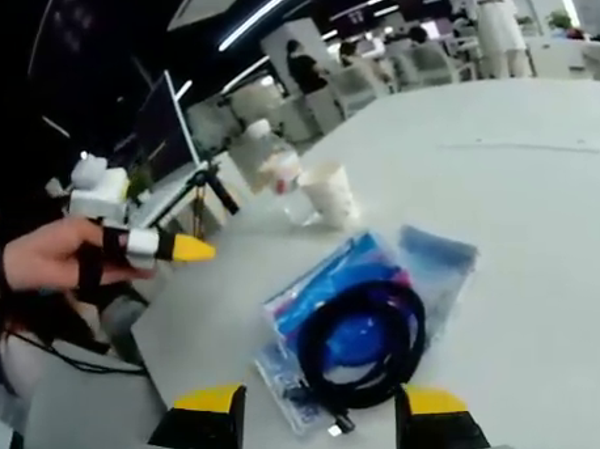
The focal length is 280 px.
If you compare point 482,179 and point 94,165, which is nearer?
point 94,165

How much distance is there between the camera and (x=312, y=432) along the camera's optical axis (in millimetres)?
169

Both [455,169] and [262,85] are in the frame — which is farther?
[262,85]

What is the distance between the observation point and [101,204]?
0.794 ft

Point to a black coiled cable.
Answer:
[358, 339]

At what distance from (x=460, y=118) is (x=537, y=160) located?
0.277m

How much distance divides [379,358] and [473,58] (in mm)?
3003

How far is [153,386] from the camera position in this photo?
0.321 metres

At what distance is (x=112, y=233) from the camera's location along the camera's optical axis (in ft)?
0.792

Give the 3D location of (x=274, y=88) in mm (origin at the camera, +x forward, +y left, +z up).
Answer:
(4104, 425, 2213)

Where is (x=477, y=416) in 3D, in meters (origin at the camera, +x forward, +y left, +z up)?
(0.120, -0.115, -0.121)

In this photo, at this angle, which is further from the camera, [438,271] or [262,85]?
[262,85]

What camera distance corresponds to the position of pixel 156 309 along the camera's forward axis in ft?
1.578

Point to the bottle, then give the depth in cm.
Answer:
(279, 170), 39.1 cm

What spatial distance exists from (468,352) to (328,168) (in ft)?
0.966

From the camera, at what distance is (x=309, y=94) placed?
3164 millimetres

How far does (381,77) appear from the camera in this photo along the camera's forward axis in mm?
2450

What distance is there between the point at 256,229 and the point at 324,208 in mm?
199

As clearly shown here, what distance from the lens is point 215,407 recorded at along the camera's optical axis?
2.90 inches
